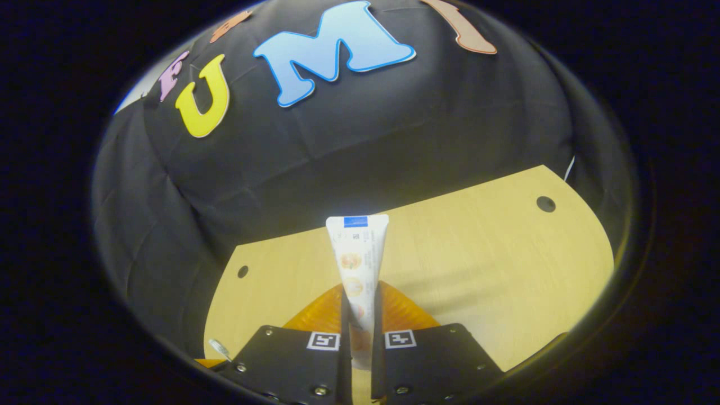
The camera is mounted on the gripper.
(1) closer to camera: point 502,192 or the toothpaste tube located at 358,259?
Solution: The toothpaste tube located at 358,259
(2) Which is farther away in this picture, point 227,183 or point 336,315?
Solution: Point 227,183
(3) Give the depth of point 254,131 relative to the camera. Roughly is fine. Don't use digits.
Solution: Three hundred eighty-three millimetres
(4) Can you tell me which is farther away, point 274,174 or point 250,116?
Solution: Point 274,174
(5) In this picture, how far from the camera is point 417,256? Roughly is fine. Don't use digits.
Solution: Three hundred eleven millimetres
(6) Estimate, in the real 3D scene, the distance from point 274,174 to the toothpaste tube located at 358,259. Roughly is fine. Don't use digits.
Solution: Four hundred fifty-four millimetres
